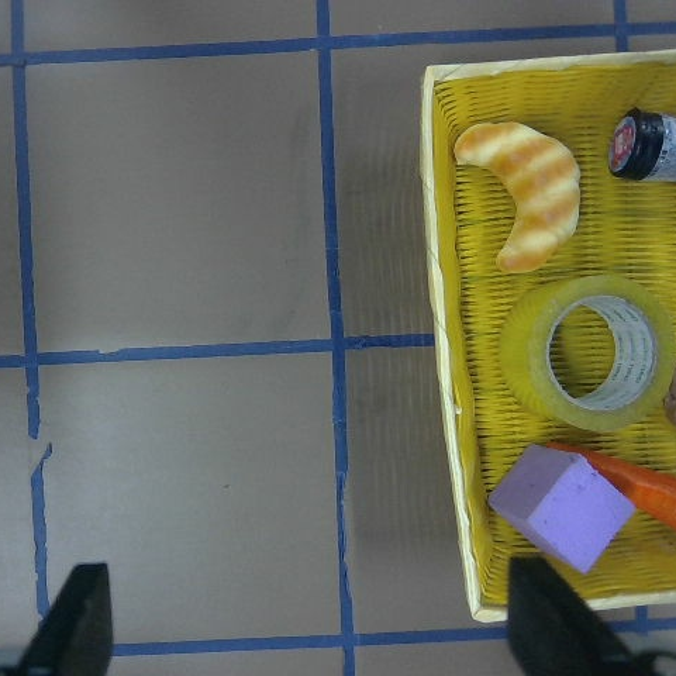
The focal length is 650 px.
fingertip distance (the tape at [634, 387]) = 408 mm
